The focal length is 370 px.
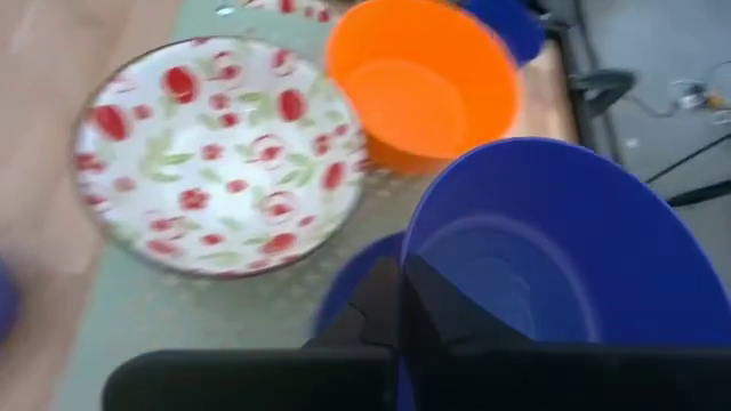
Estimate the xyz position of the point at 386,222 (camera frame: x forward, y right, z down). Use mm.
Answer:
(231, 15, 8)

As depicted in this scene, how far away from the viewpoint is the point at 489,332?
0.206ft

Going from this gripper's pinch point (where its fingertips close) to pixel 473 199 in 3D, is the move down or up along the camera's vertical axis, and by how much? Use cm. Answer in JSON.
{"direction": "up", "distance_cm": 2.2}

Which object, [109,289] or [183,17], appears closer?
[109,289]

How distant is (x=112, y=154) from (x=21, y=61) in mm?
342

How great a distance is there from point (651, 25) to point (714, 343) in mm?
2989

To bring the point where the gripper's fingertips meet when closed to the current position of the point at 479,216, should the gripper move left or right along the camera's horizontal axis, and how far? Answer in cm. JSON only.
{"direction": "right", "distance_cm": 3.7}

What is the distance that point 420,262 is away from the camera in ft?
0.32

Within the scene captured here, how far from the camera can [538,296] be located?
0.15 meters

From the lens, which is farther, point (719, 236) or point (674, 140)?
point (674, 140)

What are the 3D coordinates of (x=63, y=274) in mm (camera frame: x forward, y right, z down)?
(309, -252, 55)

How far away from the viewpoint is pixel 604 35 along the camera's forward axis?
214.9 cm

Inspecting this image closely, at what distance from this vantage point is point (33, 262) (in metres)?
0.31

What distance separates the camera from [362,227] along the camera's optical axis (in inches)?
8.88

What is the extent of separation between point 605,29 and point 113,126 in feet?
9.03

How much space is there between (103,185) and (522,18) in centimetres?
53.7

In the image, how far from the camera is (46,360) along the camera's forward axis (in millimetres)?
285

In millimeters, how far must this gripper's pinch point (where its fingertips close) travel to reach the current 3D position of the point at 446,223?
45

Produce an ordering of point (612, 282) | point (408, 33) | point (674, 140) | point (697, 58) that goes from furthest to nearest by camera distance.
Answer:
point (697, 58), point (674, 140), point (408, 33), point (612, 282)

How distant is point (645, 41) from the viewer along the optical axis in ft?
7.24

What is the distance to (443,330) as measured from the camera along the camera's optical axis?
65 millimetres

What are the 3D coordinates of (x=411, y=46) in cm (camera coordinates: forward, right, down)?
(24.8, 3.4, -11.0)

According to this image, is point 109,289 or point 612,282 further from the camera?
point 109,289

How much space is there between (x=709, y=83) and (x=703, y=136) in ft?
1.50

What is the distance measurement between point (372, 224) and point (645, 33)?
9.409 ft

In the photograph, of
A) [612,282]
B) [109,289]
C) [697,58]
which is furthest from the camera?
[697,58]

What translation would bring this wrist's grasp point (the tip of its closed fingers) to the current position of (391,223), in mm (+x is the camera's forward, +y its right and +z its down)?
(123, 8, -10)
